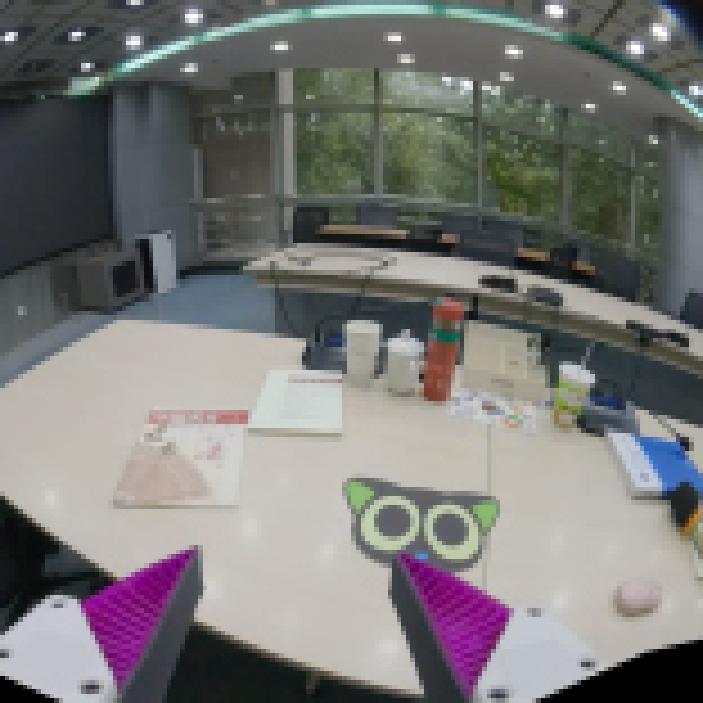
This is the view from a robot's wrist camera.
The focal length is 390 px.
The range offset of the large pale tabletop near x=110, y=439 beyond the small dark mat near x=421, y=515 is 11 cm.
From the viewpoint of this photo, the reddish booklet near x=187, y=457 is 64 cm away.
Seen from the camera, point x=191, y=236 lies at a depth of 524 cm.
